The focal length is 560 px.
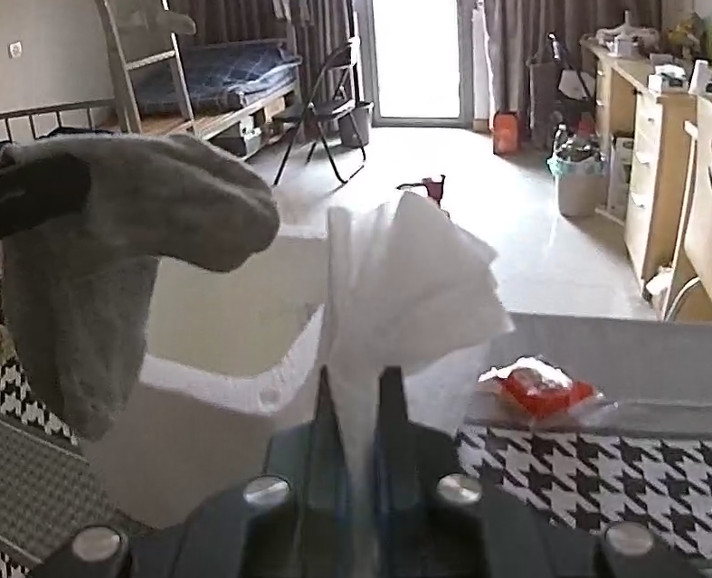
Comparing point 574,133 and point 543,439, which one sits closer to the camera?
point 543,439

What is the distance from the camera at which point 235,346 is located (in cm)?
40.1

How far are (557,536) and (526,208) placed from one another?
2.68m

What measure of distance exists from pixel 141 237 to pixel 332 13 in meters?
3.76

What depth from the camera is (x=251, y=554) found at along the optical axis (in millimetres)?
63

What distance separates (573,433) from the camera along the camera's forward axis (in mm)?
405

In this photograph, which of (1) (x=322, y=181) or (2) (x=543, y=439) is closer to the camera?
(2) (x=543, y=439)

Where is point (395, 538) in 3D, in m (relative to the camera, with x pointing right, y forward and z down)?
(0.005, 0.070, 0.034)

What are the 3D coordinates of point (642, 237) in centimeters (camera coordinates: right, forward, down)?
(103.3, 180.7, -16.9)

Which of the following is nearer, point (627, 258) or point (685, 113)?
point (685, 113)

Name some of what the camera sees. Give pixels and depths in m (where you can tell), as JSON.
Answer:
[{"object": "white paper tissue", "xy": [412, 284]}, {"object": "grey sock", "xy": [113, 248], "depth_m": 0.163}, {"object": "red snack packet", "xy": [538, 388], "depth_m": 0.423}, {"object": "white foam box", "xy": [222, 338], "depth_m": 0.404}]

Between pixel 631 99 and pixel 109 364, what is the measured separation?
2578 mm

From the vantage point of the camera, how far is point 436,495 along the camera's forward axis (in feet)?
0.25

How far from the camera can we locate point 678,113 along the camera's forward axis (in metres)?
1.46

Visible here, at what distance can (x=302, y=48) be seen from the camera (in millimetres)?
3577

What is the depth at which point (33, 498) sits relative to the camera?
370 mm

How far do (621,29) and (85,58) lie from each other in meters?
3.09

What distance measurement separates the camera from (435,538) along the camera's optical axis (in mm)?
71
